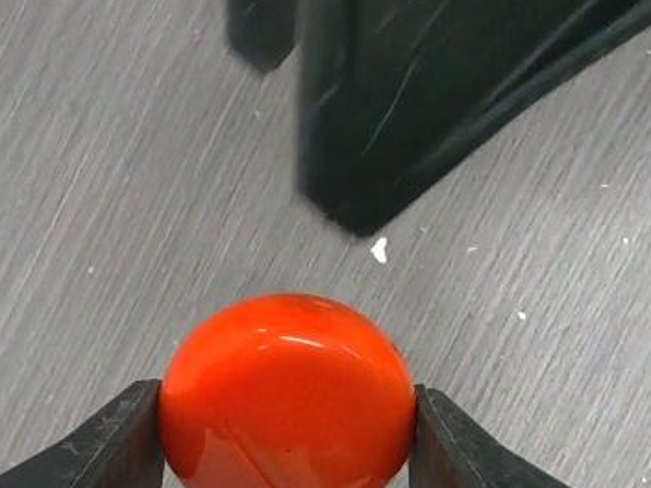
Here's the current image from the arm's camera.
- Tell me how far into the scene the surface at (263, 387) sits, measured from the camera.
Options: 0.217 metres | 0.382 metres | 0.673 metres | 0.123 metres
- 0.123 metres
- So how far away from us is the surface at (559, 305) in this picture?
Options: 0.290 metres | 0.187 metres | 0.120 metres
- 0.290 metres
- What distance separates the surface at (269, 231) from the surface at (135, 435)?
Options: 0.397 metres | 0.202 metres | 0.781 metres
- 0.202 metres
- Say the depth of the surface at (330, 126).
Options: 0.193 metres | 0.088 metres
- 0.088 metres
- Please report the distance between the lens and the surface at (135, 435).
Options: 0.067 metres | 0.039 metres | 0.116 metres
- 0.116 metres
